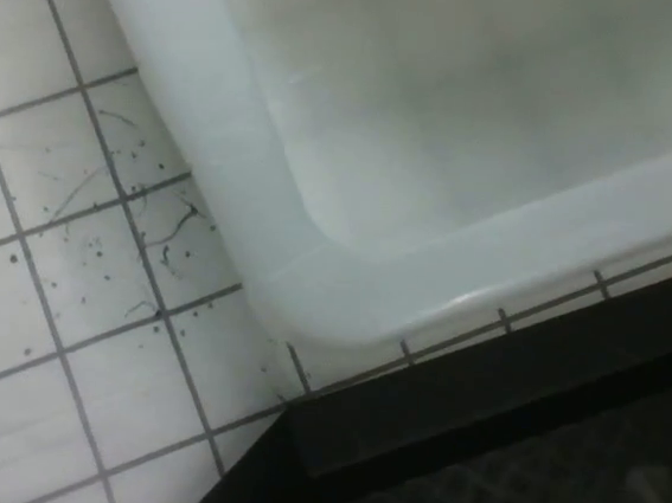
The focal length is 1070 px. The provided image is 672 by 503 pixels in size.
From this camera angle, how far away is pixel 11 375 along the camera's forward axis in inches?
15.15

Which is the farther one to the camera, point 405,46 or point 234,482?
point 405,46

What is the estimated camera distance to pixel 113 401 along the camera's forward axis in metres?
0.385

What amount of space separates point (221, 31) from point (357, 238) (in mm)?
151

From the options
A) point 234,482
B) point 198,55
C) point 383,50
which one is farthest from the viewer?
point 383,50

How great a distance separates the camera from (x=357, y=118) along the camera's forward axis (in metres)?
0.420

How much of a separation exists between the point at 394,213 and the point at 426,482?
3.99 inches

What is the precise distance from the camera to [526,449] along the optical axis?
0.393 meters

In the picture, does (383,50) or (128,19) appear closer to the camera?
(128,19)

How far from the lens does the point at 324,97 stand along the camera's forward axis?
16.57 inches

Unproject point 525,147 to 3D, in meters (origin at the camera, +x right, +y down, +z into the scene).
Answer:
(0.074, -0.041, 0.421)

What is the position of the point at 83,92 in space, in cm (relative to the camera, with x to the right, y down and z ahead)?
(-9.8, -6.1, 41.4)

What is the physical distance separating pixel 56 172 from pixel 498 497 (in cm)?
20.4

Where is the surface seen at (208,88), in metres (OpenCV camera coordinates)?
(-0.032, -0.041, 0.266)

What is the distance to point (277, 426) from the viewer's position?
1.185ft

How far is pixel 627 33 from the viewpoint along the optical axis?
17.21 inches

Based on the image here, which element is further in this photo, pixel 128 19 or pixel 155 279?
pixel 155 279

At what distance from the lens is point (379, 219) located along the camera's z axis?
410mm

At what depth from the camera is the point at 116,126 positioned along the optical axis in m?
0.412

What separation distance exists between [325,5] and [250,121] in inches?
7.10

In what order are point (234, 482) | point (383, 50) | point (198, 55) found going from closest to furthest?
point (198, 55) → point (234, 482) → point (383, 50)

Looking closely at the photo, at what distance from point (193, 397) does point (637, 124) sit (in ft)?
0.663
